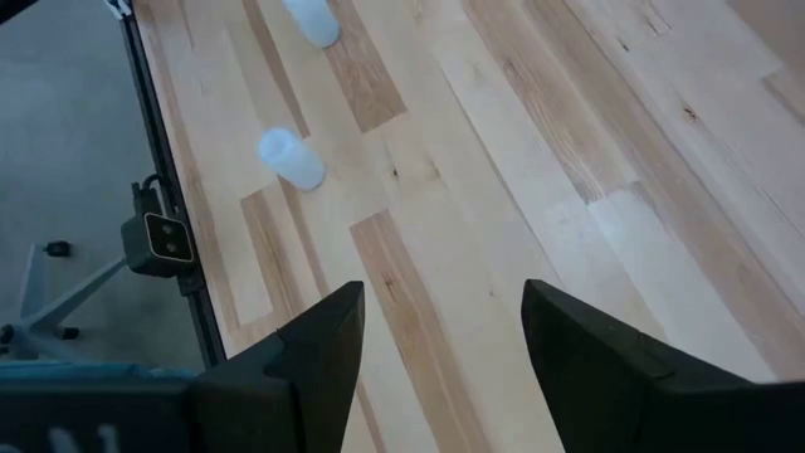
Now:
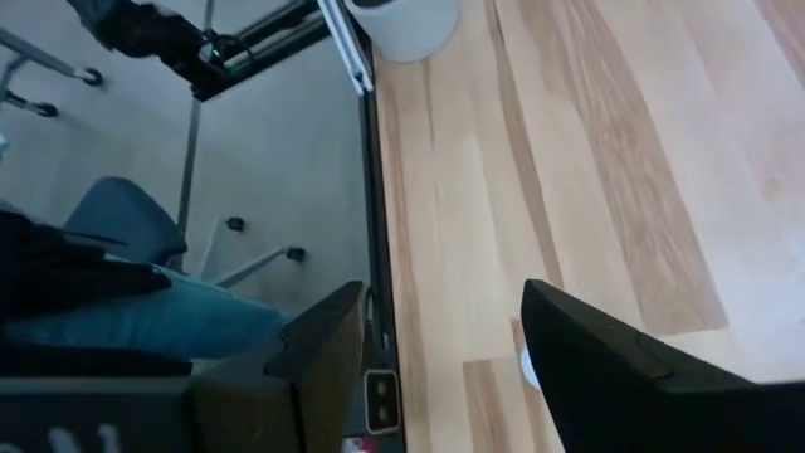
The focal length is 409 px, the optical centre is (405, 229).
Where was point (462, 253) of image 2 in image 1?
[227, 120]
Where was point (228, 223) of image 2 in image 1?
[47, 250]
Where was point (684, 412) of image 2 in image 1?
on the gripper
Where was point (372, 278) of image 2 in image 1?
[157, 165]
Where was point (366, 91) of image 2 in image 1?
[125, 15]
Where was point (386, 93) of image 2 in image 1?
[144, 12]
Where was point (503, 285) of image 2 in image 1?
[262, 132]
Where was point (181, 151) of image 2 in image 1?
out of view
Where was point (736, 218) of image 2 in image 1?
[403, 38]
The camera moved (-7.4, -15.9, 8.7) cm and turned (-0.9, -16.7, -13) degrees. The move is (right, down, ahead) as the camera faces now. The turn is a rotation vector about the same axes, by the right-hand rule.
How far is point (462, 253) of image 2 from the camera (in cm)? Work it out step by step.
Same point in image 1: (227, 120)
Lens distortion: small
Corrected for the turn = (227, 120) rotated by (0.9, 16.7, 13) degrees = (382, 99)
Shift in y = 99 − 253 = -154 px
Pixels from centre = 99 − 229 = -130 px
Depth = (focal length × move down − pixels from centre × move ahead) / shift = (409 × (-15.9) − (-130) × 8.7) / (-154) = (-6503.1 − (-1131)) / (-154) = -5372.1 / (-154) = 34.9 cm
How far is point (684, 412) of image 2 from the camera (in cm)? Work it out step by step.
Same point in image 1: it moves with the camera, so can't triangulate
Depth ≈ 5.1 cm
